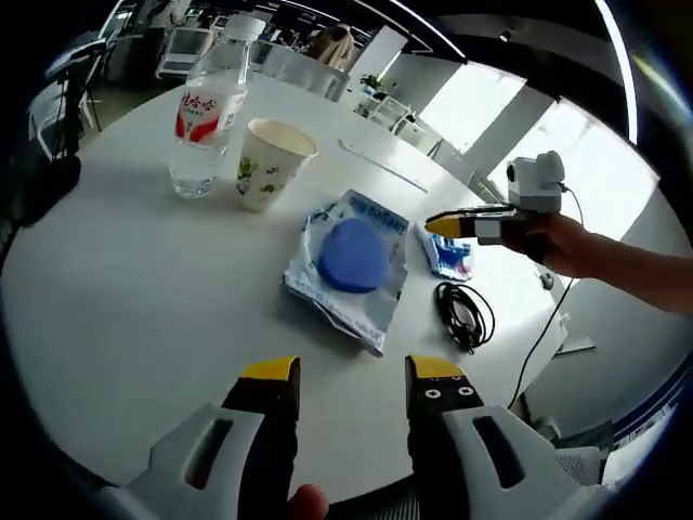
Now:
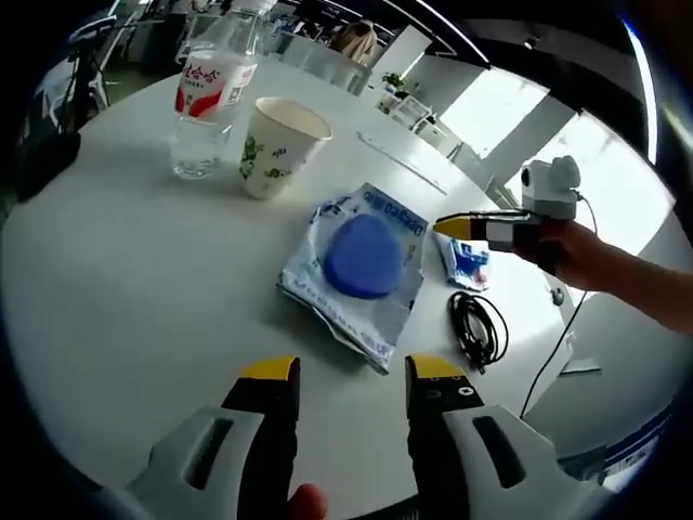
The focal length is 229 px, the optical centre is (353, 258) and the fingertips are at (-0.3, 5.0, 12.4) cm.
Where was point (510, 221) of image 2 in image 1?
[497, 218]
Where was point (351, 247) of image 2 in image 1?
[340, 249]
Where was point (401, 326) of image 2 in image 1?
[390, 315]
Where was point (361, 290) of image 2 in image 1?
[353, 286]
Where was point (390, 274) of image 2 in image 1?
[377, 270]
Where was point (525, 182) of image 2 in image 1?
[510, 178]
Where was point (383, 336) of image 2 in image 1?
[375, 324]
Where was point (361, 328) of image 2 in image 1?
[355, 318]
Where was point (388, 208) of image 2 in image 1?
[371, 211]
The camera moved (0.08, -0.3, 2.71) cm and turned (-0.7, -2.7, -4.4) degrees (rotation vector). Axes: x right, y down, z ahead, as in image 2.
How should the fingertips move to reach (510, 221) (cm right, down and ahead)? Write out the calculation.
Same point in image 1: (497, 218)
Lens distortion: too large to triangulate
Estimated depth ~ 20.2 cm
Right of the camera ~ 16.9 cm
Down from the camera ~ -3.9 cm
Offset = (right, down, depth) - fingertips = (16.9, -3.9, 20.2) - (-0.3, 5.0, 12.4) = (17.2, -8.9, 7.8) cm
Between the fingers? no
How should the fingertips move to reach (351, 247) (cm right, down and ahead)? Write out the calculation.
Same point in image 1: (340, 249)
Lens distortion: small
With the camera's turn undone = (340, 249) rotated by (0.7, 2.7, 4.4) degrees = (352, 246)
Disparity in x = 352 - 351 = 1 px, too small to triangulate
Estimated depth ~ 20.9 cm
Right of the camera = (x - centre x) * depth / focal length = (351 - 353) * 20.9 / 229 = -0.2 cm
Down from the camera = (y - centre y) * depth / focal length = (247 - 258) * 20.9 / 229 = -1.0 cm
Offset = (right, down, depth) - fingertips = (-0.2, -1.0, 20.9) - (-0.3, 5.0, 12.4) = (0.1, -6.0, 8.5) cm
Between the fingers? no
